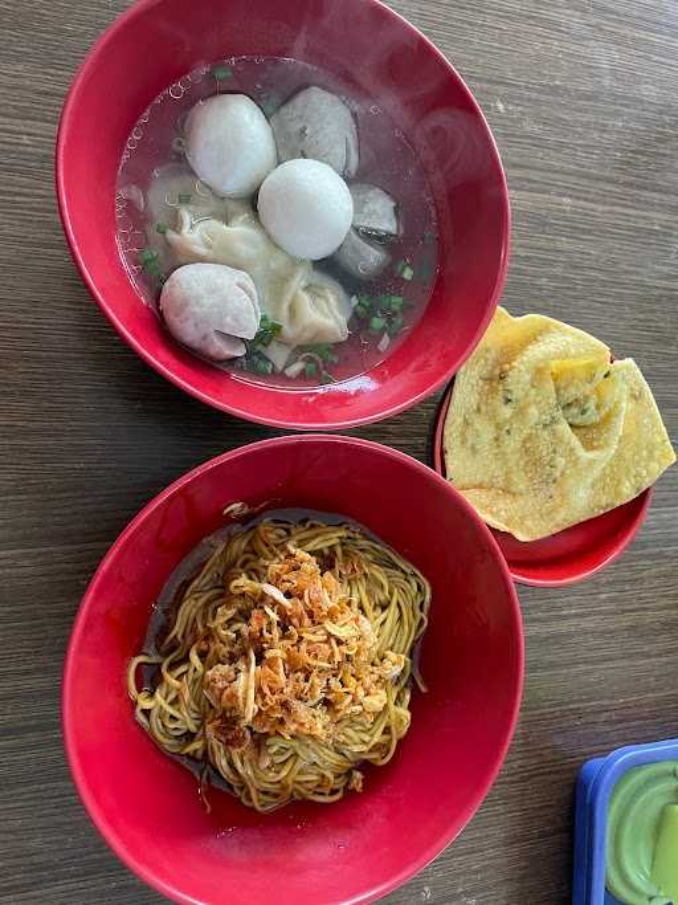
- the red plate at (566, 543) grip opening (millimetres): 85
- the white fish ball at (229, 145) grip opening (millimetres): 40
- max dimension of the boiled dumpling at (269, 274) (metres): 0.080
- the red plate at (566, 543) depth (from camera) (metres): 0.547
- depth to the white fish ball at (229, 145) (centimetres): 49.4
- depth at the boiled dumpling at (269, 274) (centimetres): 50.5
